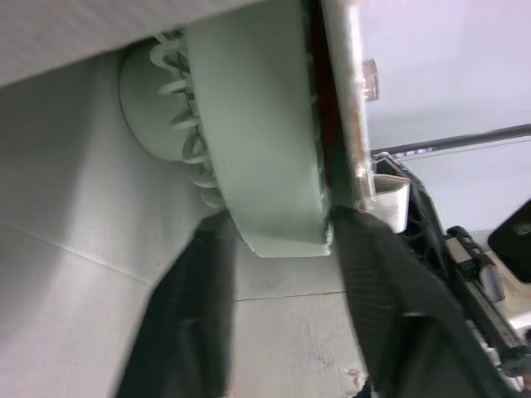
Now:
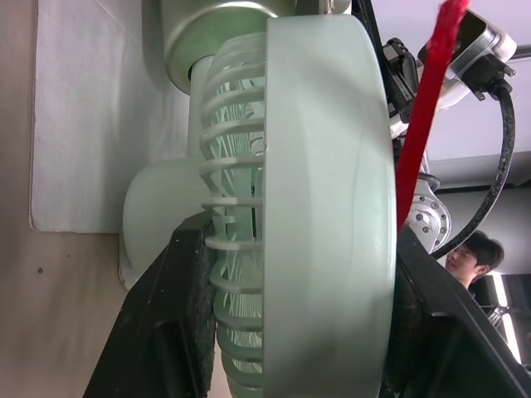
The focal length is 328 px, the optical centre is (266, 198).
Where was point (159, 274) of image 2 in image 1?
on the gripper
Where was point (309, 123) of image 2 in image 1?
out of view
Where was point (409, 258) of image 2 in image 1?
on the gripper
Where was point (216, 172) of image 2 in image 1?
moved
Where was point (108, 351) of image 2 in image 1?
on the gripper
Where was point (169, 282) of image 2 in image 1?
on the gripper
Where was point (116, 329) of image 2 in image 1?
on the gripper
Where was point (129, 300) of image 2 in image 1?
on the gripper
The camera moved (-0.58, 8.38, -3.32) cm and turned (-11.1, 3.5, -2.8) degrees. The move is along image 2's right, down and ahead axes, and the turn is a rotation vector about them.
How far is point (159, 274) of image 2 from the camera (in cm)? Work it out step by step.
In image 1: it moves with the camera, so can't triangulate
Depth ≈ 6.9 cm
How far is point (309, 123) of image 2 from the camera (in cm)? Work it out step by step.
In image 1: out of view, so can't triangulate
Depth ≈ 6.3 cm
